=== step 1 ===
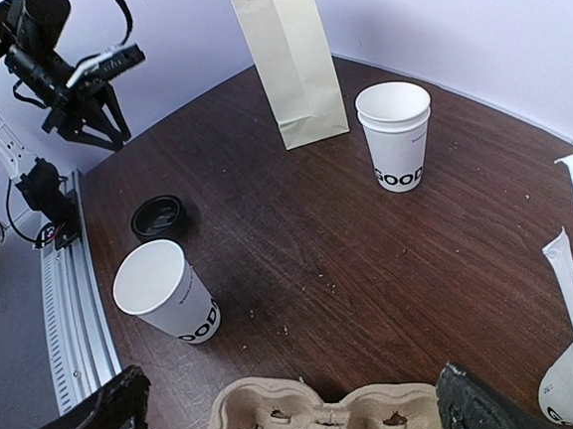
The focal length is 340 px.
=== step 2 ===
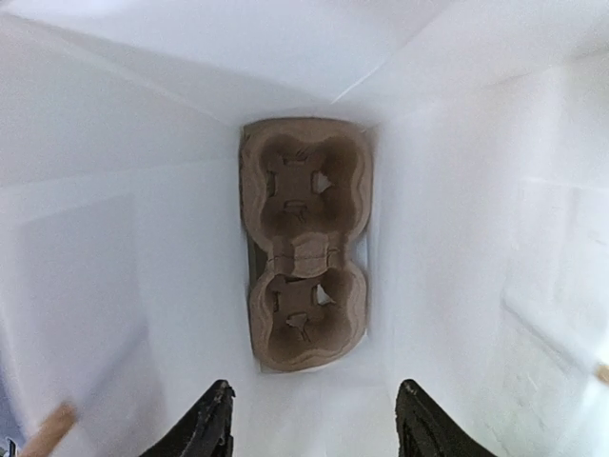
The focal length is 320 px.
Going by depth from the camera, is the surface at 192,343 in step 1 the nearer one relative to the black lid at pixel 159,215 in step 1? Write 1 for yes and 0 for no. 1
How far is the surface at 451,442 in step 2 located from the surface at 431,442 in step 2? Around 0.3 inches.
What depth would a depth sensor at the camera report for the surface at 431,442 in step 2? Around 2.4 inches.
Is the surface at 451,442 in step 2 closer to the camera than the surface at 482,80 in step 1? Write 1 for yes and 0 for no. 1
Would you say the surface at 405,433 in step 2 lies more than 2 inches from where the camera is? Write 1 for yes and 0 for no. 1
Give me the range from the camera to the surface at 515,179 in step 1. Around 15.3 inches.
